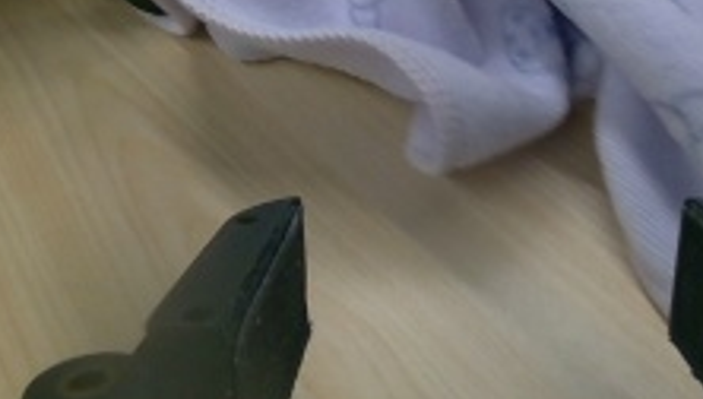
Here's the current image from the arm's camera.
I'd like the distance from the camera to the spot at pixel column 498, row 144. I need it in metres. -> Somewhere near 0.167 m.
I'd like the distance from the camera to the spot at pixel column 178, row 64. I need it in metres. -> Somewhere near 0.233 m.
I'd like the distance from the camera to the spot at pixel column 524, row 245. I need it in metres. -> Somewhere near 0.161 m.
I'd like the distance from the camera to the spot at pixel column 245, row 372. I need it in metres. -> Somewhere near 0.073 m.
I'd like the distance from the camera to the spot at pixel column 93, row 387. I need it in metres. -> Somewhere near 0.069 m.
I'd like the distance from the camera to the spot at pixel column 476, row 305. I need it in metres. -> Somewhere near 0.155 m.
